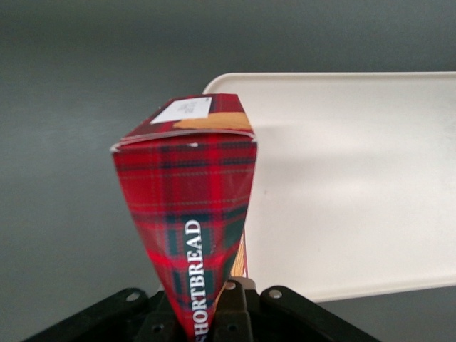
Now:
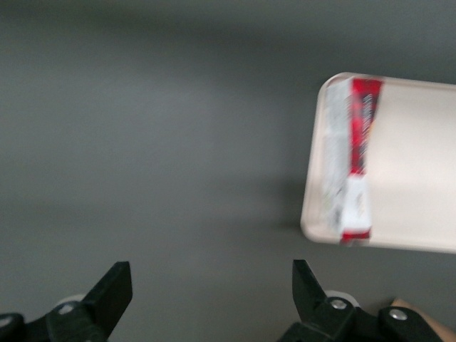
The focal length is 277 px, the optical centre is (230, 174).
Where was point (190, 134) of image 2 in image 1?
[17, 191]
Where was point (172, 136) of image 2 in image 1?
out of view
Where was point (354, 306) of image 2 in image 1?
on the gripper
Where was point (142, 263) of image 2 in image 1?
out of view
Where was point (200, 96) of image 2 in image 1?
[20, 132]
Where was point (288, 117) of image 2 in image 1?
hidden
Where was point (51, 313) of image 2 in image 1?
on the gripper
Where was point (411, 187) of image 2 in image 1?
[353, 214]
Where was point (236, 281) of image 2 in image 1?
out of view
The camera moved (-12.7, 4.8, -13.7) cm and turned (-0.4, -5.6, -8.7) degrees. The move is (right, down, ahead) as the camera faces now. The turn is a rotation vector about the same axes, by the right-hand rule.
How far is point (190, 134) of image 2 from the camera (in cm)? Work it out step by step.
In image 1: (17, 191)
Lens distortion: small
Corrected for the turn = (17, 191) rotated by (0.4, 5.6, 8.7) degrees = (57, 160)
Disparity in x = 57 - 190 = -133 px
Pixels from centre = 57 - 230 = -173 px
Depth = (focal length × move right - pixels from centre × move ahead) / disparity = (277 × (-12.7) - (-173) × (-13.7)) / (-133) = (-3517.9 - 2370.1) / (-133) = -5888 / (-133) = 44.3 cm
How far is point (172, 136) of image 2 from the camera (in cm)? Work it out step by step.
In image 1: out of view, so can't triangulate
Estimated depth ≈ 44.2 cm
